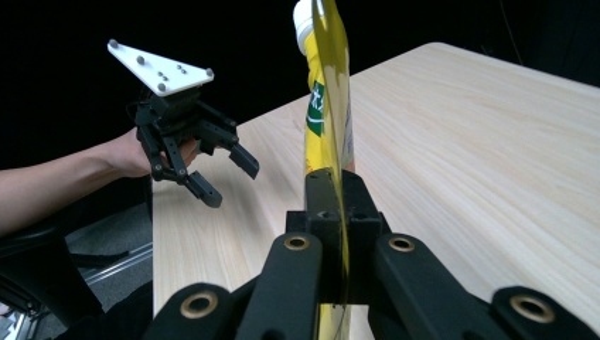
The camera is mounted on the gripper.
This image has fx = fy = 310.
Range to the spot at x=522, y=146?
35.3 centimeters
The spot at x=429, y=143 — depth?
39.8 centimeters
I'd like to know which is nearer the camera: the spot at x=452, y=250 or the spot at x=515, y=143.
the spot at x=452, y=250
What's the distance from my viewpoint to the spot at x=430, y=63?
55.4 centimeters
